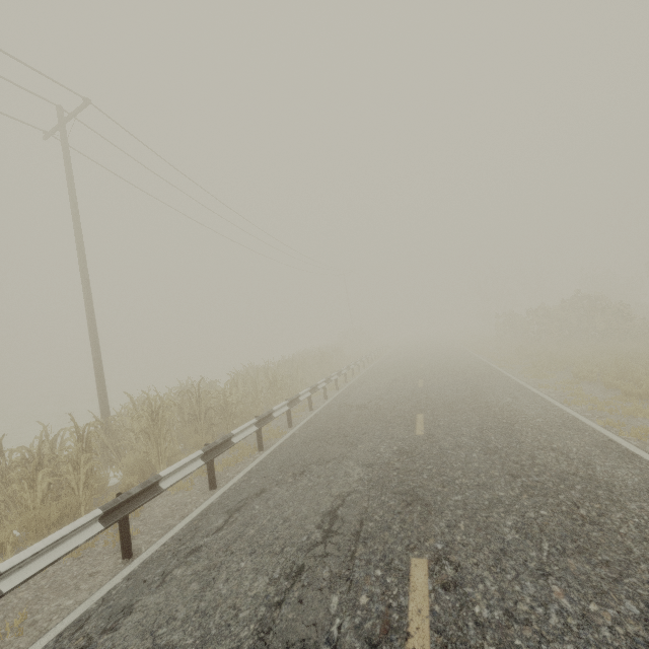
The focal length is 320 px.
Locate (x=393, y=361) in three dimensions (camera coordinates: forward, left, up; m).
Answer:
(24.20, -5.18, -2.76)

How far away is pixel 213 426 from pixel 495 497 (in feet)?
25.6

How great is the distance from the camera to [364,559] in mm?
3625

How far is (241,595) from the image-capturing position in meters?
3.36

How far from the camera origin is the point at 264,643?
9.10ft

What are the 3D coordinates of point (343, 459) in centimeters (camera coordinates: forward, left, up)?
(659, -38, -275)

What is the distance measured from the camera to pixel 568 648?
2.42 meters

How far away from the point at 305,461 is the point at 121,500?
3441mm

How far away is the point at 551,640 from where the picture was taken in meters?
2.49

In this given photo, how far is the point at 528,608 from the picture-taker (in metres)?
2.77

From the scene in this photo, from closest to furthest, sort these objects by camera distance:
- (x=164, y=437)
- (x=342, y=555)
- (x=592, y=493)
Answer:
(x=342, y=555) → (x=592, y=493) → (x=164, y=437)

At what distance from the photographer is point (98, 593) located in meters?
3.80

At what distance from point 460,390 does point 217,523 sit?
9.20 m

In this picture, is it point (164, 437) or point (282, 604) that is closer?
point (282, 604)

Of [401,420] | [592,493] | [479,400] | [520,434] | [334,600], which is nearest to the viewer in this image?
[334,600]

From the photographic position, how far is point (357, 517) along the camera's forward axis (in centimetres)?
446

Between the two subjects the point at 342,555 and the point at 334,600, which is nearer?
the point at 334,600

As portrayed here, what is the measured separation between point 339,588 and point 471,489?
2563 millimetres

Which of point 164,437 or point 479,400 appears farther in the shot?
point 479,400

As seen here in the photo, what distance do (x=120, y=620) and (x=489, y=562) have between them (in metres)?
3.83

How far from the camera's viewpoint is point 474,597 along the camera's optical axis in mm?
2945

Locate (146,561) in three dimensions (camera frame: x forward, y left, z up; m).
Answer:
(4.27, 2.34, -3.12)

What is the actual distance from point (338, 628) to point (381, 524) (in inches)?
60.3
